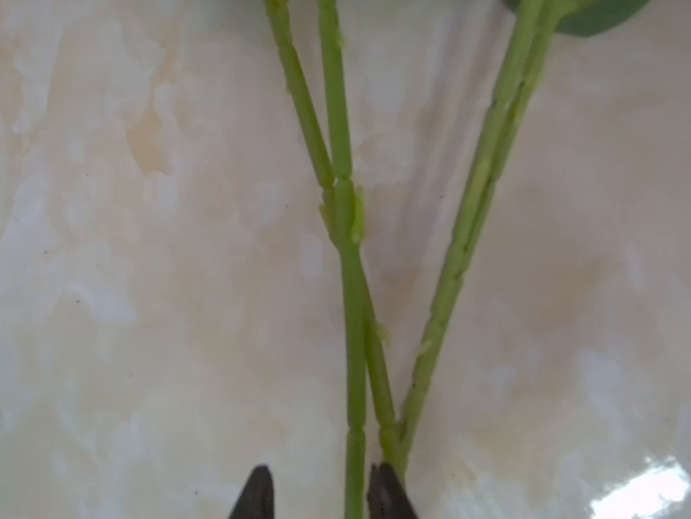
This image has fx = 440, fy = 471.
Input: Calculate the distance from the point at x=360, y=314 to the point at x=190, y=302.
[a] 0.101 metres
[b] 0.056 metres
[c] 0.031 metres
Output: b
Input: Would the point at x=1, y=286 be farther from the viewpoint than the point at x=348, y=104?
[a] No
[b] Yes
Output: b
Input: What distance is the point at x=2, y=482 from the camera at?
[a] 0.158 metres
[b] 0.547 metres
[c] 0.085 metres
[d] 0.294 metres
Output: a
